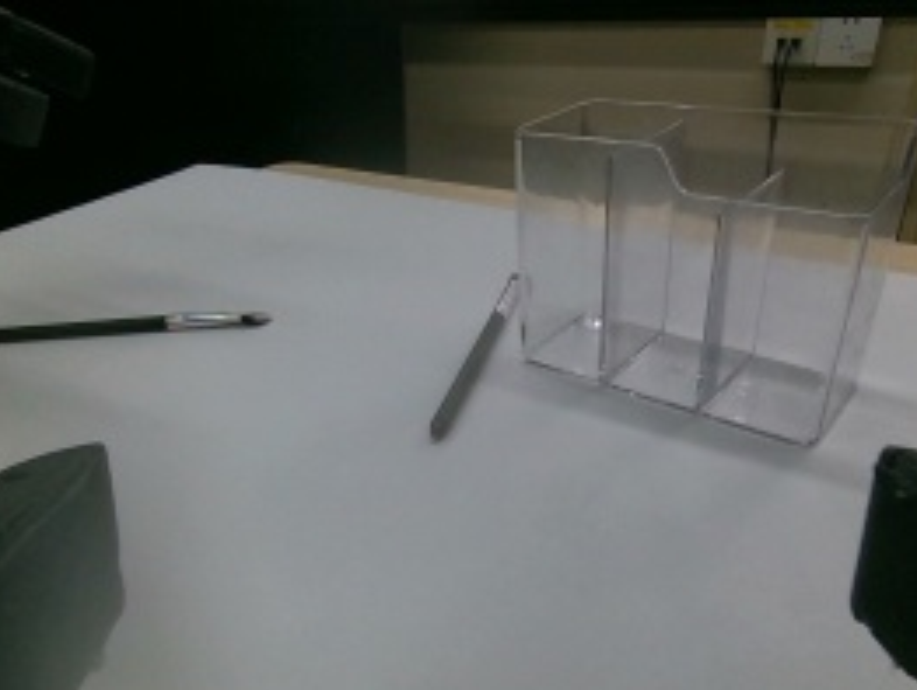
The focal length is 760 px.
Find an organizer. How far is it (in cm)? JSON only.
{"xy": [712, 215], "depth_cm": 25.3}
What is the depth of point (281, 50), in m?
1.165
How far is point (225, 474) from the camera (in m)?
0.290
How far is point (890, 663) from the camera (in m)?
0.194
